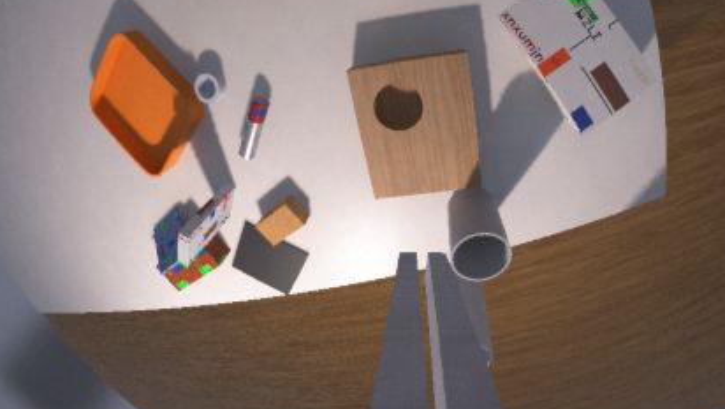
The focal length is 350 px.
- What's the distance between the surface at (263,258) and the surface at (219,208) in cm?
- 11 cm
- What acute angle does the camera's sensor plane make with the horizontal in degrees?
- 32°
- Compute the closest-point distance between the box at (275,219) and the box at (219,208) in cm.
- 4 cm
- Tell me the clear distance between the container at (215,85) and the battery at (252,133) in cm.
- 4 cm
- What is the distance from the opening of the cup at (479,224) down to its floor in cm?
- 8 cm
